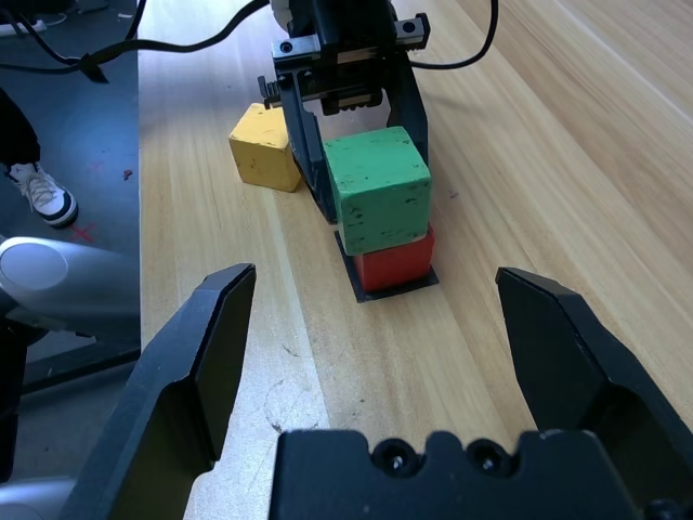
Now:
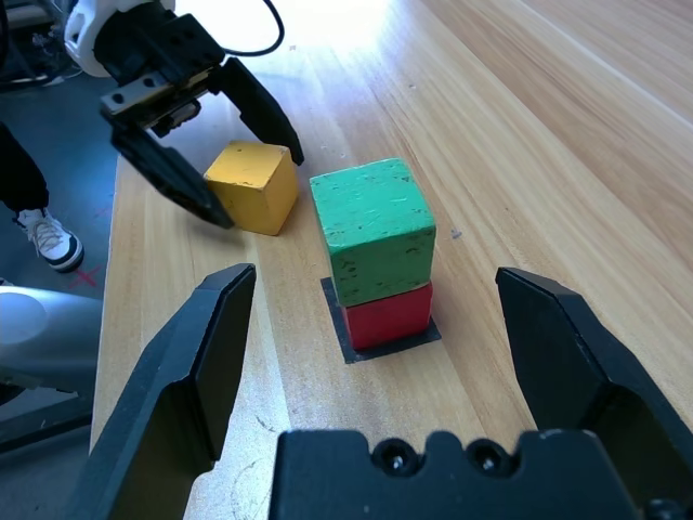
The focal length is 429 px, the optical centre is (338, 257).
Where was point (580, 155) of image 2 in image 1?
[567, 125]
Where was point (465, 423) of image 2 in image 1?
[457, 351]
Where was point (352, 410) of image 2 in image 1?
[363, 339]
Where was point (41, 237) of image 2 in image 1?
[35, 192]
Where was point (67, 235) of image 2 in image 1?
[61, 191]
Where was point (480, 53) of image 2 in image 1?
[481, 22]
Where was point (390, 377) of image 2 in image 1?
[395, 314]
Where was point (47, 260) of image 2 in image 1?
[41, 215]
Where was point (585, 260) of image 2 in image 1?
[564, 219]
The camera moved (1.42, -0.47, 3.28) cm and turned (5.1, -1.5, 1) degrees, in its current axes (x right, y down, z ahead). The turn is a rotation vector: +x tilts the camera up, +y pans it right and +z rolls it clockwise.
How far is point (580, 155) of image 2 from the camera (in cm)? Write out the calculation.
Same point in image 1: (567, 125)
Lens distortion: small
With the camera's turn undone = (567, 125) rotated by (-5.1, 1.5, -1) degrees = (574, 160)
Shift in x = 574 − 580 = -6 px, too small to triangulate
Depth by eye ≈ 28.0 cm
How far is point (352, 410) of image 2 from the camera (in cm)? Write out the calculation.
Same point in image 1: (363, 339)
Lens distortion: small
With the camera's turn undone = (363, 339) rotated by (-5.1, 1.5, -1) degrees = (377, 379)
Shift in y = 379 − 410 = -31 px
Pixels from centre = 379 − 257 = 122 px
Depth = (focal length × move down − pixels from centre × move ahead) ÷ shift = (429 × (-0.47) − 122 × 3.28) ÷ (-31) = (-201.63 − 400.16) ÷ (-31) = -601.79 ÷ (-31) = 19.4 cm
